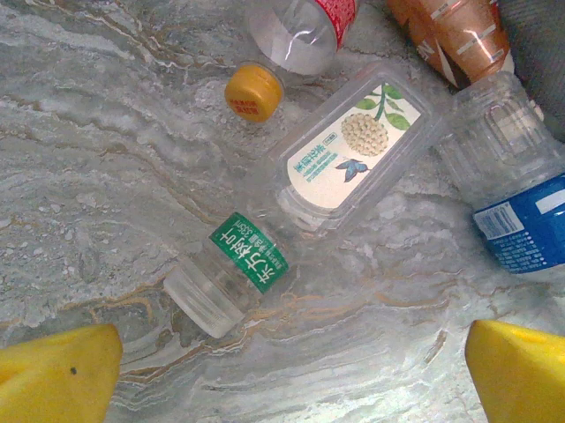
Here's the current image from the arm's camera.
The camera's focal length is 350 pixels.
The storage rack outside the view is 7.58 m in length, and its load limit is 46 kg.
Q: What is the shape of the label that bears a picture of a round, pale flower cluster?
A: Rectangular with rounded corners
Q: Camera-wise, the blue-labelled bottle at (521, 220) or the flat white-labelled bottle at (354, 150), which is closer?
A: The flat white-labelled bottle
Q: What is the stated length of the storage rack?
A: 7.58 m
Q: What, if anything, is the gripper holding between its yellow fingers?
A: The gripper is not holding anything.
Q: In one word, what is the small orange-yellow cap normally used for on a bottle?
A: Sealing
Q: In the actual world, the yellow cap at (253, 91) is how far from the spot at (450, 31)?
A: 16.5 centimetres
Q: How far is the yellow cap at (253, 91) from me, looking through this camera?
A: 18.4 centimetres
